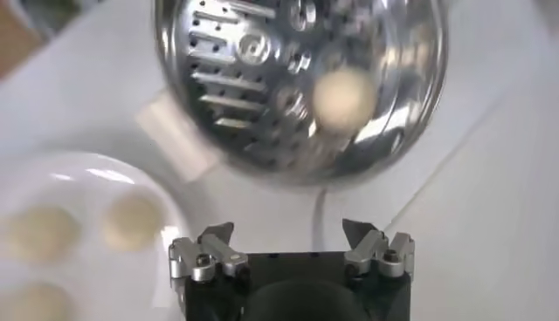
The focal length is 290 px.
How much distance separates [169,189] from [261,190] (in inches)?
5.82

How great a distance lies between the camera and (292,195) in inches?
19.62

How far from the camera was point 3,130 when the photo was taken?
1.320 feet

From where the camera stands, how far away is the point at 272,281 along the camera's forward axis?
0.457 ft

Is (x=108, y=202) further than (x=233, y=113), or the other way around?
(x=108, y=202)

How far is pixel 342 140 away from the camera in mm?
339

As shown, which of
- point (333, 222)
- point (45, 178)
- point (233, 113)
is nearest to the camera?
point (233, 113)

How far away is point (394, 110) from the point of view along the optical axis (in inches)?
13.05

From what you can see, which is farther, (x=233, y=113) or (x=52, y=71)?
(x=52, y=71)

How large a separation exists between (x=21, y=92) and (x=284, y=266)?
47.8cm

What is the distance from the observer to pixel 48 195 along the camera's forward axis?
1.335 ft

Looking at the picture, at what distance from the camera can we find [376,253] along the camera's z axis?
16.0 centimetres

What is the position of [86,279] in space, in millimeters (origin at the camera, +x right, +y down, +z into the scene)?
(-290, 170, 424)

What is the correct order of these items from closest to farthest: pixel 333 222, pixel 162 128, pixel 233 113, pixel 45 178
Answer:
pixel 162 128 → pixel 233 113 → pixel 45 178 → pixel 333 222

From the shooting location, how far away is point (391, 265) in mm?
146

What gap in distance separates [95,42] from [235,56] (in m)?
0.253

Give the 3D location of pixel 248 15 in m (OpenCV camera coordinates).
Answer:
(-0.038, -0.173, 0.329)

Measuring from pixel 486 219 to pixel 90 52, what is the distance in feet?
2.567

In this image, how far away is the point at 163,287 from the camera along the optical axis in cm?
44.2

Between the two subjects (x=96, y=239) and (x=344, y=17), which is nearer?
(x=344, y=17)

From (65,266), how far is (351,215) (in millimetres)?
460

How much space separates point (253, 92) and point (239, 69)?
0.030 m

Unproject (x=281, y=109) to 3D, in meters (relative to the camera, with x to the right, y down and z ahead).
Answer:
(0.000, -0.067, 0.341)
